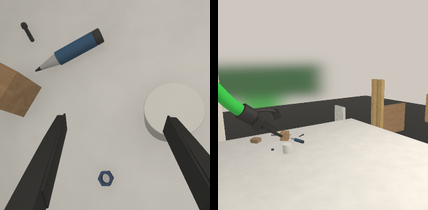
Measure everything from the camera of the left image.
**Question:** closer one? the cylinder at 173,106 / the cube at 6,89
**Answer:** The cylinder, I think.

**Question:** closer one? the bolt at 27,31 / the spot at pixel 163,158
**Answer:** The spot at pixel 163,158, I think.

**Question:** closer one? the marker at 74,50 / the spot at pixel 138,180
**Answer:** The spot at pixel 138,180, I think.

**Question:** closer one? the spot at pixel 98,67 / the spot at pixel 92,177
**Answer:** The spot at pixel 92,177, I think.

**Question:** closer one? the spot at pixel 12,64 / the nut at 101,180
**Answer:** The nut at 101,180, I think.

